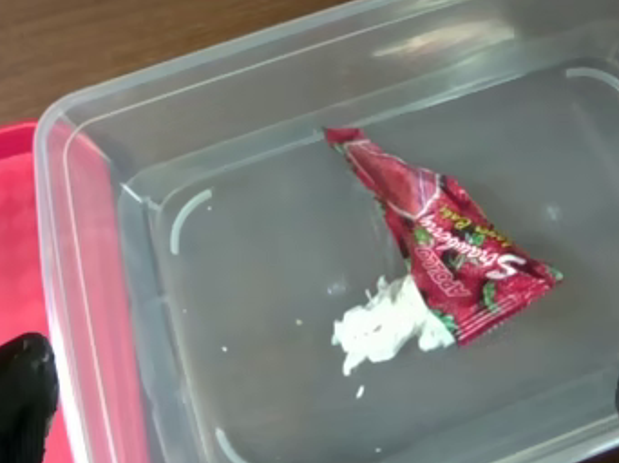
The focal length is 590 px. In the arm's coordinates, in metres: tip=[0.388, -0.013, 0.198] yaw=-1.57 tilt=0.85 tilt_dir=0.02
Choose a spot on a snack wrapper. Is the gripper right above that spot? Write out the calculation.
Snack wrapper: at (476, 277)
Where the gripper would land: (346, 396)
Gap right in the image ~ 0.056 m
Gap up in the image ~ 0.047 m
Image right, in the arm's axes = (cos(yaw), sin(yaw)) = (cos(-1.57), sin(-1.57)) = (0.001, -1.000)
Image up, in the arm's axes = (-sin(yaw), cos(yaw)) = (1.000, 0.001)
Move = gap right * image right + gap up * image up = 0.056 * (0.001, -1.000) + 0.047 * (1.000, 0.001) = (0.047, -0.056) m
New position = tip + move = (0.388, -0.013) + (0.047, -0.056) = (0.435, -0.069) m
Distance to move = sqrt(0.047**2 + (-0.056)**2) = 0.073 m
Lined up (within 0.02 m)? 0.073 >= 0.02, so no
